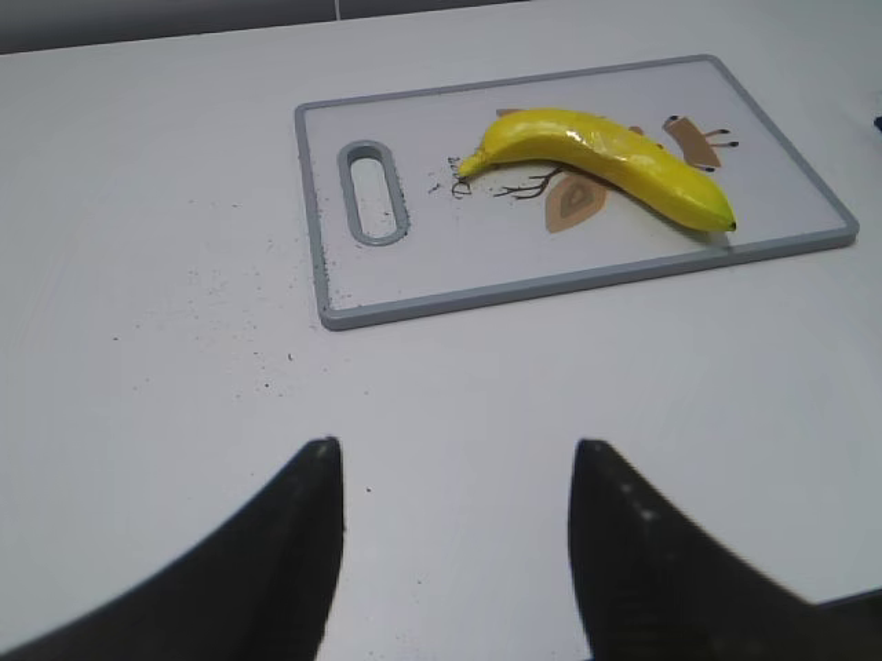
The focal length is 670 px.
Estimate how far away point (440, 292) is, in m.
0.433
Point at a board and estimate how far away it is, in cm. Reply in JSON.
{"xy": [456, 296], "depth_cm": 42.8}
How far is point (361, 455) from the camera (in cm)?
36.9
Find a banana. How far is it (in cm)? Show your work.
Position in the image: (605, 159)
Endpoints: (484, 136), (721, 190)
Size in pixels = √((721 − 484)² + (190 − 136)²) = 243 px
Real size ≈ 16.5 cm
Distance from the camera = focal length × real size / size in pixels = 670 × 16.5 / 243 = 45.5 cm
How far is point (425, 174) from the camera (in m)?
0.508
